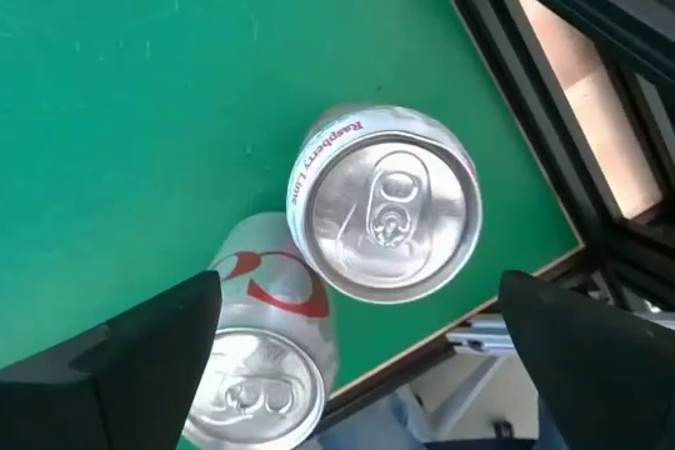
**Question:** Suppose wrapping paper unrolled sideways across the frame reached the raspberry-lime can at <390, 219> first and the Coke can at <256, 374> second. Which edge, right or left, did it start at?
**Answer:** Right

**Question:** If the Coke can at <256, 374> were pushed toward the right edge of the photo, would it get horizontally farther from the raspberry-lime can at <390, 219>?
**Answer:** No

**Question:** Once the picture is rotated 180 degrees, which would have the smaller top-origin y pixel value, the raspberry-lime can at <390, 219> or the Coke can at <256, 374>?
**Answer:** The Coke can

